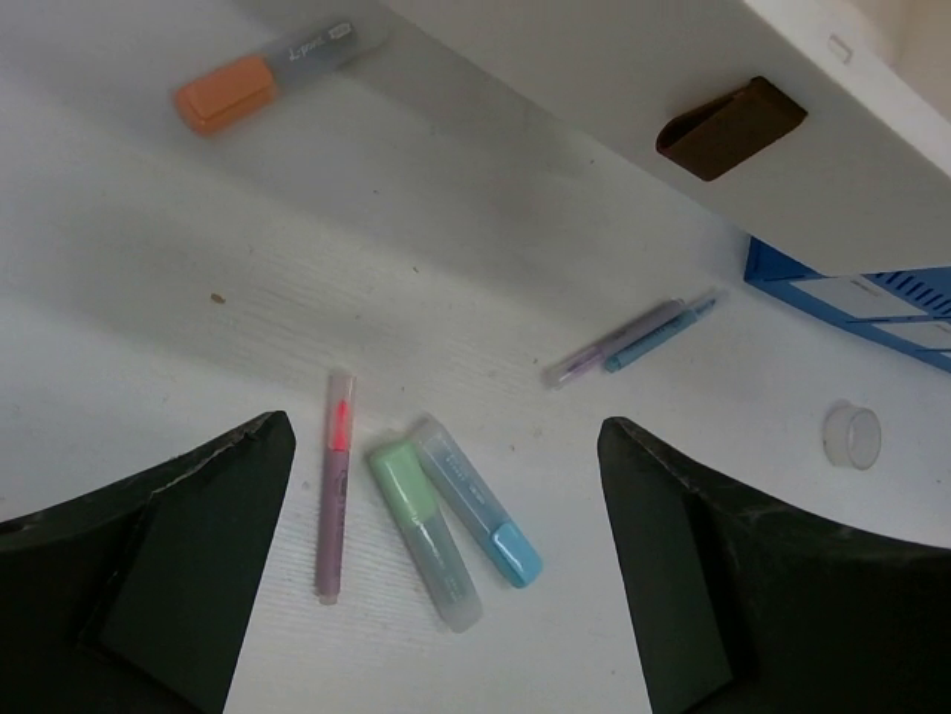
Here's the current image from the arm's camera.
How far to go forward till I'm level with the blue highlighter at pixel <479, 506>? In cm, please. The blue highlighter at pixel <479, 506> is 6.7 cm ahead.
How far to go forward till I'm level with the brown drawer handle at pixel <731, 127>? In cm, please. The brown drawer handle at pixel <731, 127> is 7.2 cm ahead.
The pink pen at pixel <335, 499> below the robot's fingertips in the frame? Yes.
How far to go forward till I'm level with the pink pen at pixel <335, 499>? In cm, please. The pink pen at pixel <335, 499> is 5.6 cm ahead.
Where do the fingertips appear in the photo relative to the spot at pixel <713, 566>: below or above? The fingertips appear above the spot at pixel <713, 566> in the photo.
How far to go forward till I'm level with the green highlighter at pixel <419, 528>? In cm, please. The green highlighter at pixel <419, 528> is 5.0 cm ahead.
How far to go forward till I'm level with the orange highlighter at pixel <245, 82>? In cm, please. The orange highlighter at pixel <245, 82> is 19.8 cm ahead.
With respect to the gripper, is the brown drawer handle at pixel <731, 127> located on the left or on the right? Going by the photo, right.
